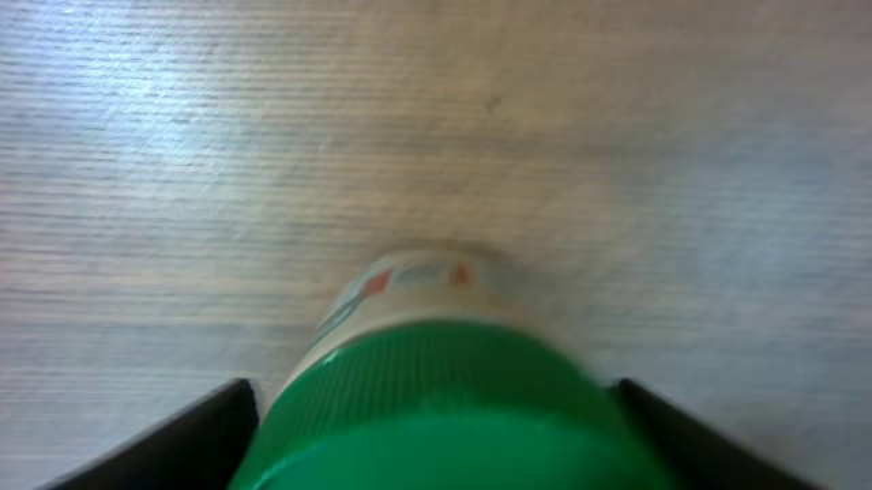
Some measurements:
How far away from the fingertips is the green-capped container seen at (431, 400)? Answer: 0.045 metres
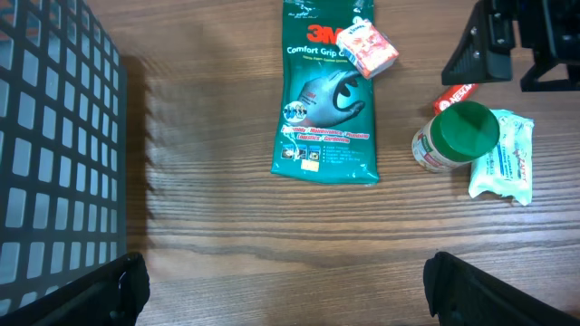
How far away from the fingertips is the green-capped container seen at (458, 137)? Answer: 0.290 metres
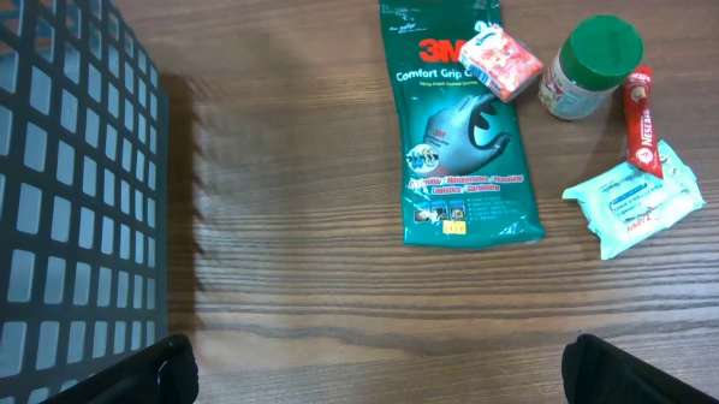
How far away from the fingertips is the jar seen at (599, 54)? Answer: 0.363 metres
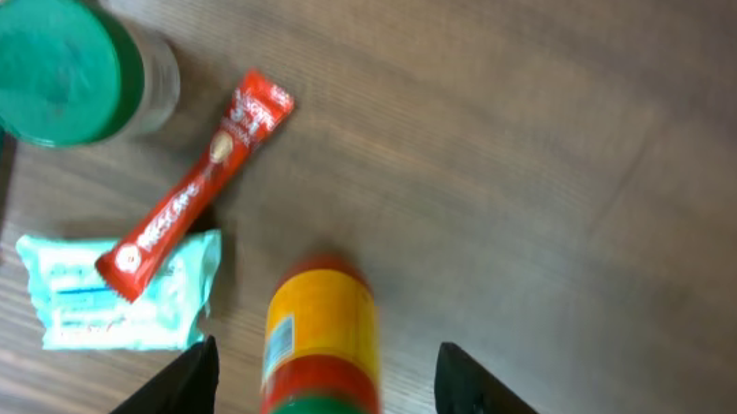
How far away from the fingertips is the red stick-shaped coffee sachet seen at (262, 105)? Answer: 0.198 metres
